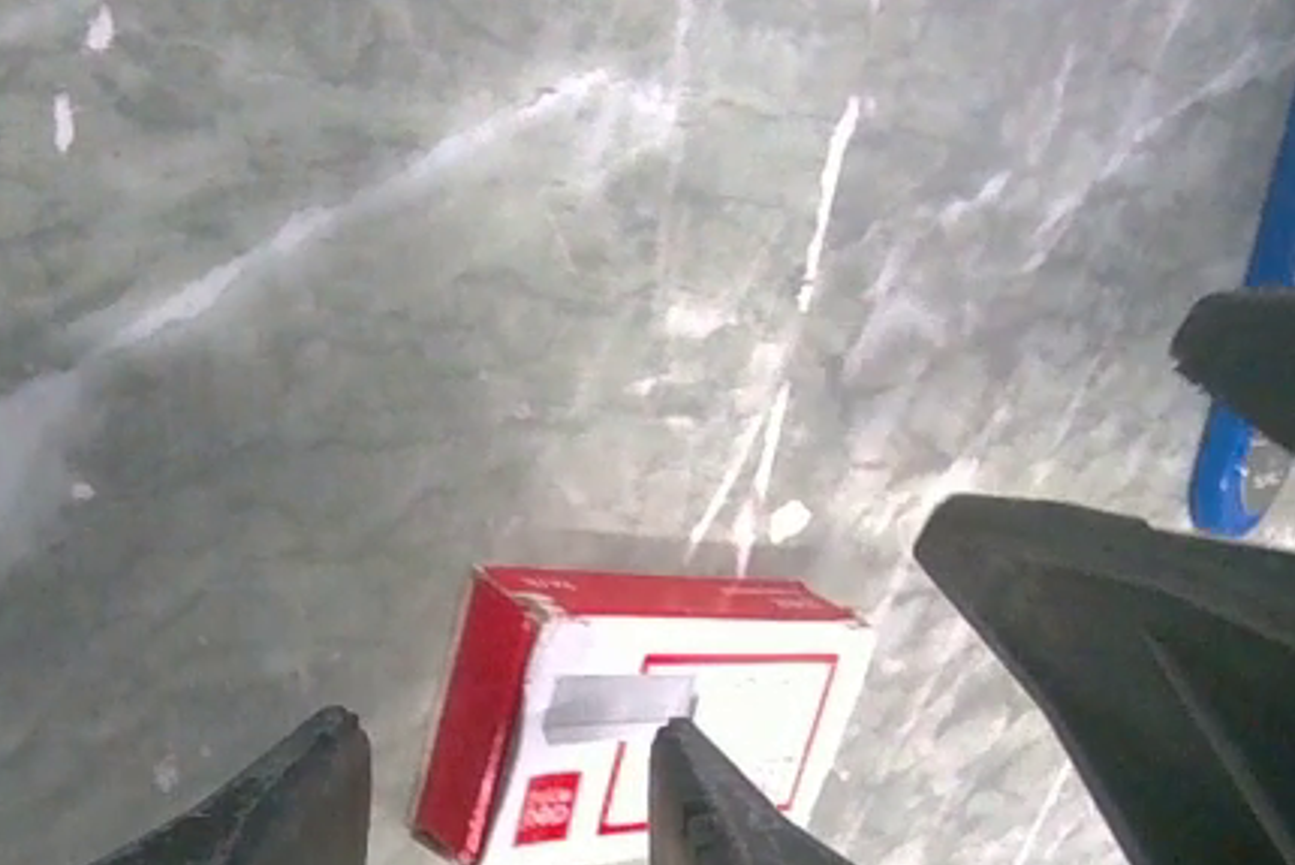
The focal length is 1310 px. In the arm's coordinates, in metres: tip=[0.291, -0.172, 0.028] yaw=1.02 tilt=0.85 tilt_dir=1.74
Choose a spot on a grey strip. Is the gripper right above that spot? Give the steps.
Grey strip: pixel (624, 706)
Spot straight below the gripper: (391, 669)
Gap right in the picture: about 0.026 m
Gap up in the picture: about -0.008 m
Picture right, in the arm's axes = (cos(yaw), sin(yaw)) = (cos(1.02), sin(1.02)) = (0.523, 0.852)
Picture up, in the arm's axes = (-sin(yaw), cos(yaw)) = (-0.852, 0.523)
Move = gap right * picture right + gap up * picture up = 0.026 * (0.523, 0.852) + (-0.008) * (-0.852, 0.523) = (0.020, 0.018) m
Target = tip + move = (0.291, -0.172) + (0.020, 0.018) = (0.311, -0.154) m
Length of the move = sqrt(0.020^2 + 0.018^2) = 0.027 m
Lined up (within 0.02 m)? 0.027 >= 0.02, so no
